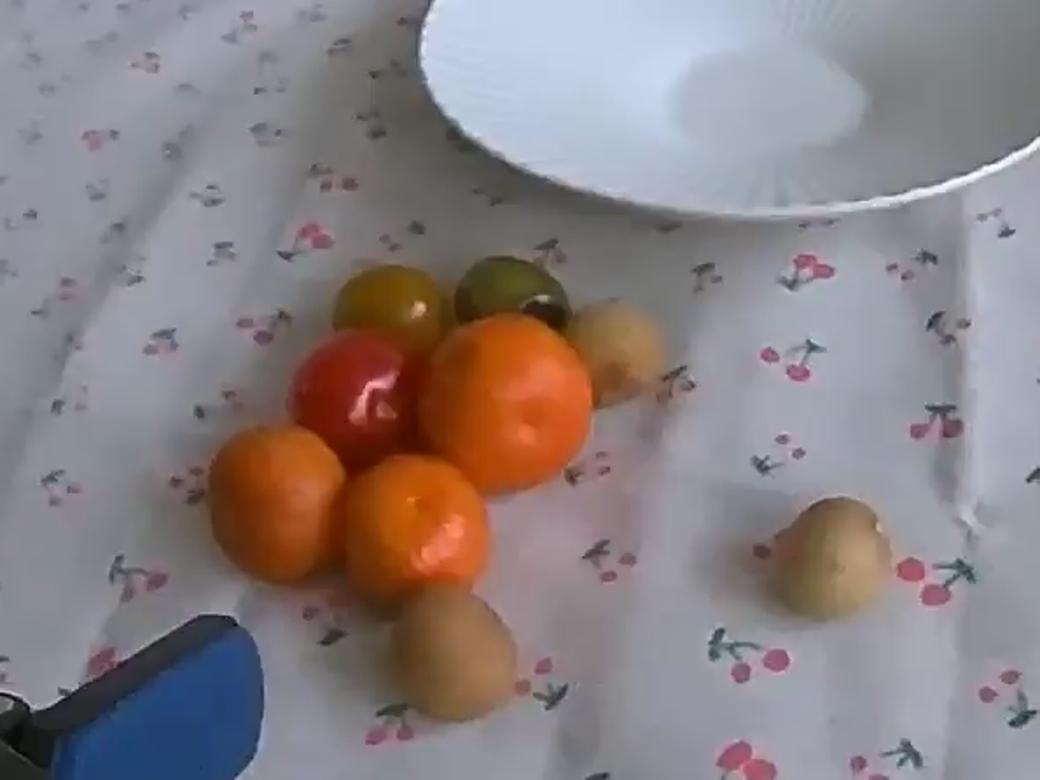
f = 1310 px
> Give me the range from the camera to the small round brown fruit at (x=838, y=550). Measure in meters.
roughly 0.272 meters
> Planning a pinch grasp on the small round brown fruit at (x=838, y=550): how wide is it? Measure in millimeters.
roughly 28 millimeters
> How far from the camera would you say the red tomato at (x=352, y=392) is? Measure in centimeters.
roughly 30.9 centimeters
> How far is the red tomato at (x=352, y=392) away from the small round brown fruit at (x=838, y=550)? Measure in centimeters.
roughly 12.3 centimeters
